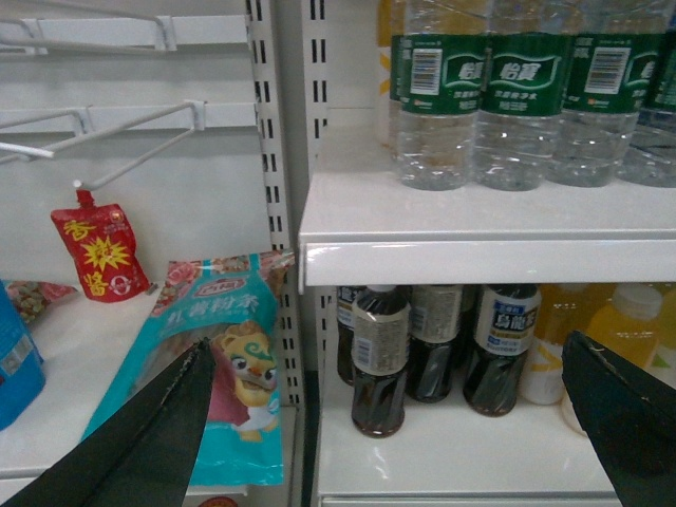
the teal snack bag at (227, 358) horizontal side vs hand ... Left.
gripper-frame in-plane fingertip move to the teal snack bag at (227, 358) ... 139 millimeters to the left, 260 millimeters down.
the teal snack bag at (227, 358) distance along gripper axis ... 277 millimeters.
